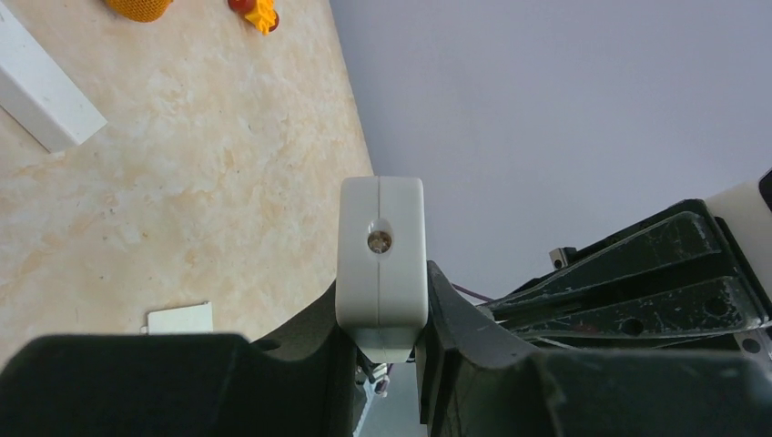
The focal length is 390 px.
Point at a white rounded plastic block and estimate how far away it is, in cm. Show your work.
Position in the image: (381, 296)
Edge pixels: (338, 269), (426, 269)
Span in the image = 426 − 338 = 88 px
Physical span ≈ 2.0 cm
Distance = focal length × physical span / span in the image = 390 × 2.0 / 88 = 8.9 cm
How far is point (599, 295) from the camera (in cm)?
19.1
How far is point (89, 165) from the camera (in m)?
0.26
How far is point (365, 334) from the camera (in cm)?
9.4
